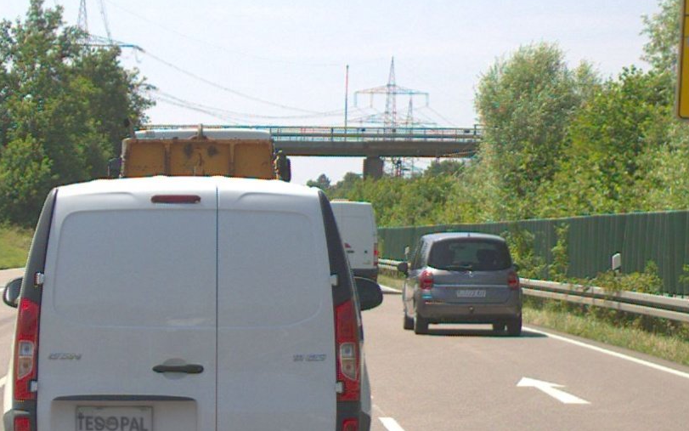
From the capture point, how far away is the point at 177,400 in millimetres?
13344

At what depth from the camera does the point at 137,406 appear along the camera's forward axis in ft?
43.9

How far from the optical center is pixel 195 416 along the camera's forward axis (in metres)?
13.3

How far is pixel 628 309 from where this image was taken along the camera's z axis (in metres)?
48.0

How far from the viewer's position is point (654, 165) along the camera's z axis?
63.3m
